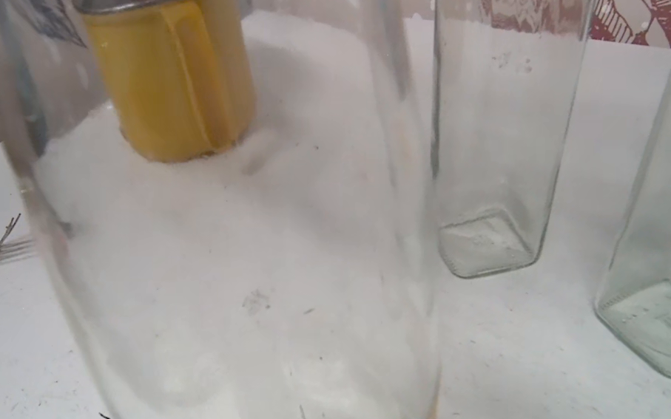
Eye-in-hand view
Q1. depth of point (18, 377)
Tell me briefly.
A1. Point (18, 377) sits 26.5 cm from the camera.

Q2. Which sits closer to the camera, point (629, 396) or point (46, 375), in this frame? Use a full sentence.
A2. Weighing point (629, 396) against point (46, 375) for camera distance, the nearer is point (629, 396).

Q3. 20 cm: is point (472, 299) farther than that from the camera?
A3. Yes.

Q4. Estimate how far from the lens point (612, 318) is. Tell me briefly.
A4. By my estimate, point (612, 318) is 25.3 cm from the camera.

